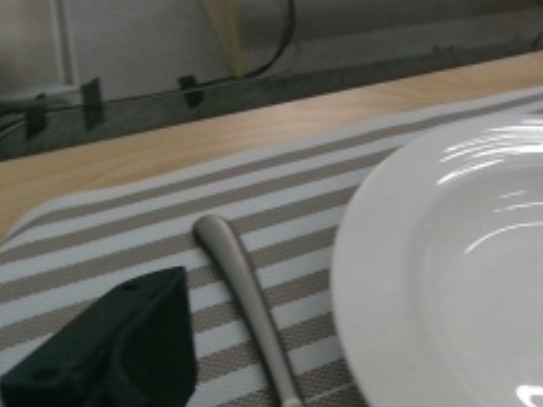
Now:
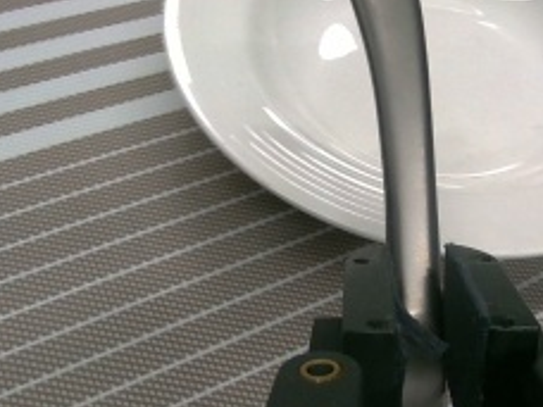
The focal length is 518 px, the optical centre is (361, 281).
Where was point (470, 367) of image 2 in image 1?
on the gripper
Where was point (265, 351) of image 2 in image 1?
out of view
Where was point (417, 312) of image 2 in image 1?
out of view
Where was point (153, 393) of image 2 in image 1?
out of view
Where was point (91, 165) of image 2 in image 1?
out of view
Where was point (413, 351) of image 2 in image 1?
out of view
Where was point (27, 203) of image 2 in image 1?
out of view
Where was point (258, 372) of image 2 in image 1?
out of view
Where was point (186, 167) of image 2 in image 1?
out of view
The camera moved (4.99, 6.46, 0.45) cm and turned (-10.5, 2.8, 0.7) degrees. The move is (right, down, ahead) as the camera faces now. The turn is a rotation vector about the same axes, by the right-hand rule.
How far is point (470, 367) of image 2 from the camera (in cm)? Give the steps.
In image 1: it moves with the camera, so can't triangulate
Depth ≈ 8.5 cm
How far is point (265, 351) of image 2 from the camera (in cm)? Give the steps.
In image 1: out of view, so can't triangulate
Depth ≈ 17.0 cm
